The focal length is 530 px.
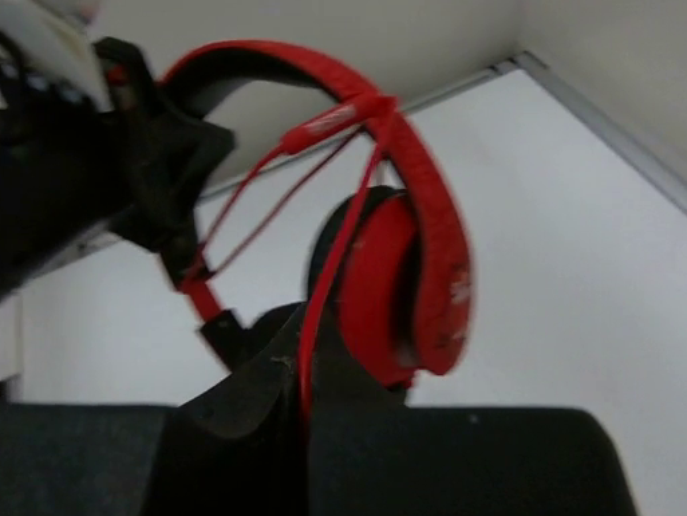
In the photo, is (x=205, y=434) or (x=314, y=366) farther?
(x=314, y=366)

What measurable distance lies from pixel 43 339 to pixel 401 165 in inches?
21.16

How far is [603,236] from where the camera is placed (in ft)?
1.743

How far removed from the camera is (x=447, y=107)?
0.673 m

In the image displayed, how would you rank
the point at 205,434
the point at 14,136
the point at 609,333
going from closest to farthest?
the point at 205,434, the point at 14,136, the point at 609,333

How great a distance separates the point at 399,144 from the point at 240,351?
16.2 centimetres

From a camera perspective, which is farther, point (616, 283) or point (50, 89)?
point (616, 283)

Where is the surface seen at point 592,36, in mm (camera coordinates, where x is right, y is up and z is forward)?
(282, 251, 591)

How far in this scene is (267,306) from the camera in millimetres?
554

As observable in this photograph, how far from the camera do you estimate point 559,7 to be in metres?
0.619

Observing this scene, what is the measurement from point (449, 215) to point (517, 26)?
61.2 centimetres

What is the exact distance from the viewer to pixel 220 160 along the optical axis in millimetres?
303

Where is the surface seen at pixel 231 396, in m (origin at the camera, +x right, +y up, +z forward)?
(-0.018, -0.022, 0.082)

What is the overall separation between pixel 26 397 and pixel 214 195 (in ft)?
1.010

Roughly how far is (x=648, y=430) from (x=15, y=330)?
642mm

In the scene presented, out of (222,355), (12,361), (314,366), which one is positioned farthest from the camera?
(12,361)

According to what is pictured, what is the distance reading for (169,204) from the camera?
0.254 m

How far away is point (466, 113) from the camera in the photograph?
2.167 ft

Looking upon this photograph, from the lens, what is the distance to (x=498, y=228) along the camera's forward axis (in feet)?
1.832

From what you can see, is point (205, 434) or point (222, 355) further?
point (222, 355)

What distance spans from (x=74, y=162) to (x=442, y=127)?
1.696ft

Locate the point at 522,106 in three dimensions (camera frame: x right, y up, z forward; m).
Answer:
(0.223, 0.188, 0.651)

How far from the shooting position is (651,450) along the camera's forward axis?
418 millimetres
